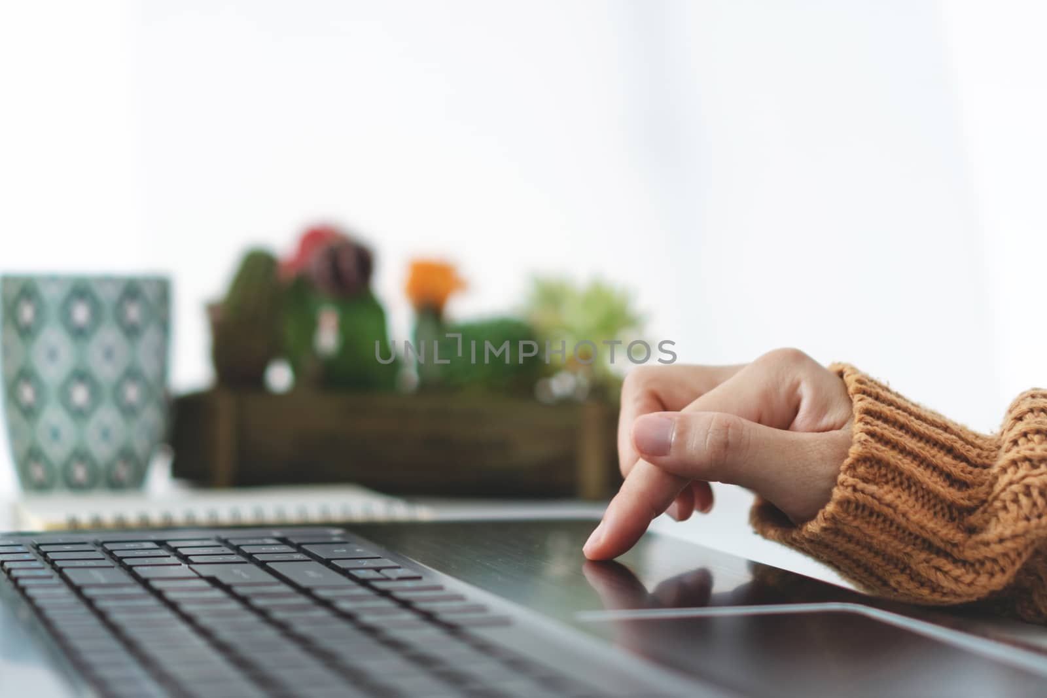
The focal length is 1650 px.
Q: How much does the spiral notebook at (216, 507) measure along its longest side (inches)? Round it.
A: 7 in.
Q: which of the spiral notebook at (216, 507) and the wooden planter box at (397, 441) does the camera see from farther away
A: The wooden planter box.
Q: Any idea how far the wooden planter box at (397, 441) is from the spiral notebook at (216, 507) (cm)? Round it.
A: 25 cm.
